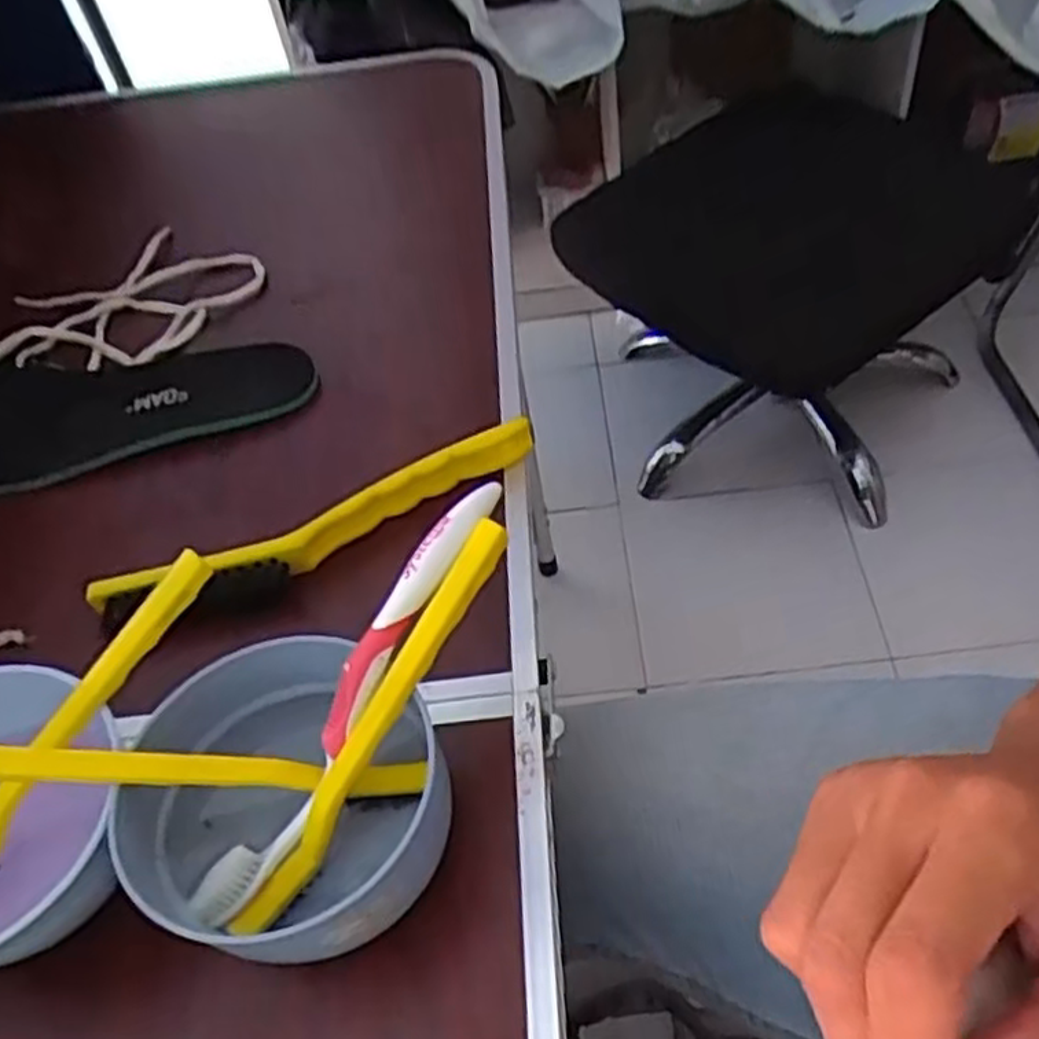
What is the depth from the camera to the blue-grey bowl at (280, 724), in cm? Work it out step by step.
Edges: (112, 804), (452, 804)
Real span parallel to the image plane ≈ 12.2 cm
Span in the image = 452 - 112 = 340 px
Focal length ≈ 910 px
Distance = focal length × real span / span in the image = 910 × 12.2 / 340 = 32.7 cm
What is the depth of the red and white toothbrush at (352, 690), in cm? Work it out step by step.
Edges: (495, 482), (206, 929)
Real span parallel to the image plane ≈ 18.9 cm
Span in the image = √((495 - 206)² + (929 - 482)²) = 532 px
Distance = focal length × real span / span in the image = 910 × 18.9 / 532 = 32.3 cm
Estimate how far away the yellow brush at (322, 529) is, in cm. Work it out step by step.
Edges: (100, 616), (533, 447)
Real span parallel to the image plane ≈ 22.0 cm
Span in the image = √((533 - 100)² + (616 - 447)²) = 465 px
Distance = focal length × real span / span in the image = 910 × 22.0 / 465 = 43.1 cm
